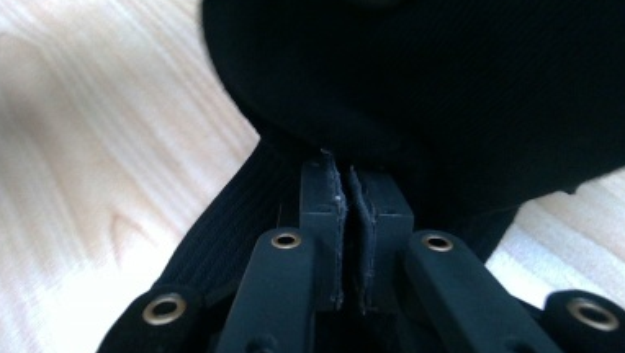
<question>how much further back is pixel column 444, row 172 compared to pixel column 167, row 296
[m] Answer in a sentence.</question>
<answer>Relative to the camera, pixel column 444, row 172 is deeper than pixel column 167, row 296 by 0.030 m.</answer>
<question>how much further back is pixel column 49, row 308 compared to pixel column 283, row 250
[m] Answer in a sentence.</question>
<answer>Relative to the camera, pixel column 49, row 308 is deeper than pixel column 283, row 250 by 0.043 m.</answer>
<question>how much further back is pixel column 128, row 13 compared to pixel column 40, row 167
[m] Answer in a sentence.</question>
<answer>Relative to the camera, pixel column 128, row 13 is deeper than pixel column 40, row 167 by 0.042 m.</answer>
<question>does pixel column 236, row 265 exceed 0.07 m in distance from the camera</question>
<answer>yes</answer>
<question>So how far is pixel column 49, row 308 from pixel column 128, row 13? [m] Answer in a sentence.</question>
<answer>The real-world distance between pixel column 49, row 308 and pixel column 128, row 13 is approximately 0.140 m.</answer>
<question>How far apart, point to point, are pixel column 167, row 296 and pixel column 40, row 167? [m] Answer in a sentence.</question>
<answer>The direct distance between pixel column 167, row 296 and pixel column 40, row 167 works out to 0.111 m.</answer>
